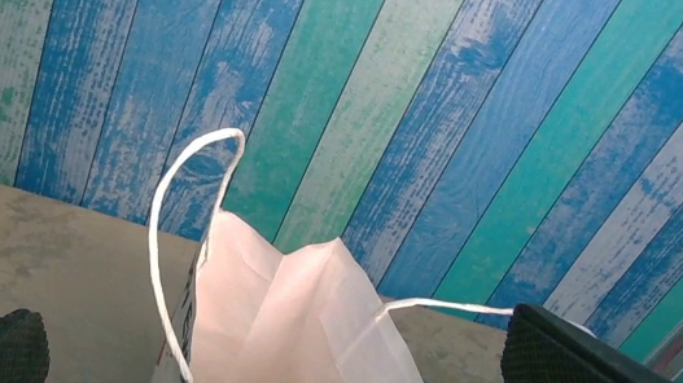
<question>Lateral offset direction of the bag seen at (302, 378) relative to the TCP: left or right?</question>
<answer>Right</answer>
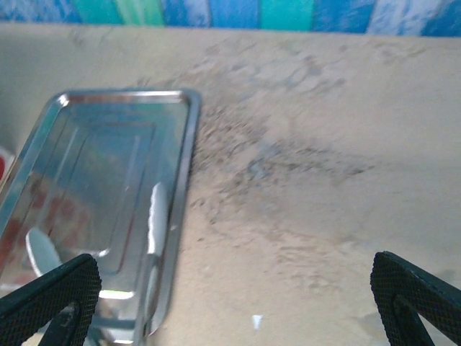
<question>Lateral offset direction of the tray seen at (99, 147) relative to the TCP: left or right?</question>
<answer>Left</answer>
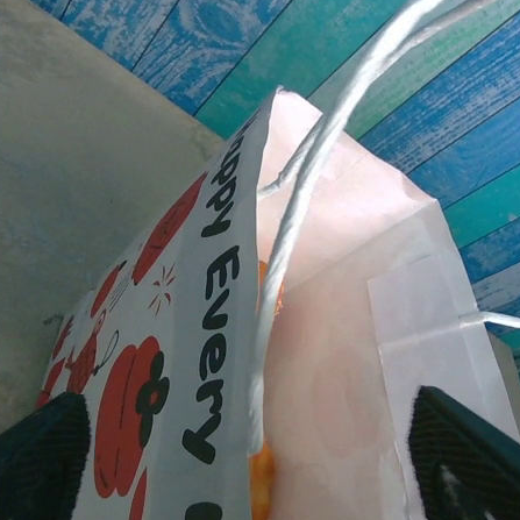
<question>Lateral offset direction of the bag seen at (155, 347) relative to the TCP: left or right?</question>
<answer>Left</answer>
